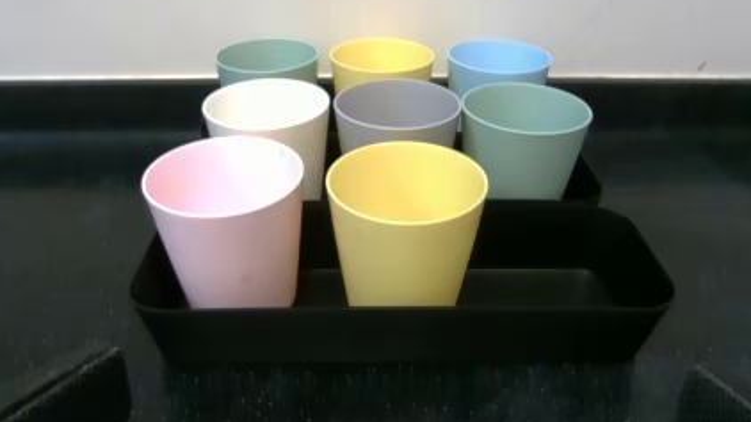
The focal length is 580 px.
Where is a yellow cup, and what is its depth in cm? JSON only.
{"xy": [406, 186], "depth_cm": 29.7}
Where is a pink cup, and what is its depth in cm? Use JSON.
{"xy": [225, 182], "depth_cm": 30.6}
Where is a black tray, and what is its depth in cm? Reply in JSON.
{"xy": [568, 287], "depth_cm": 33.9}
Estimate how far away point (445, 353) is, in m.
0.28
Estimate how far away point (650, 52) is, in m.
0.48
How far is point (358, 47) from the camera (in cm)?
44.5
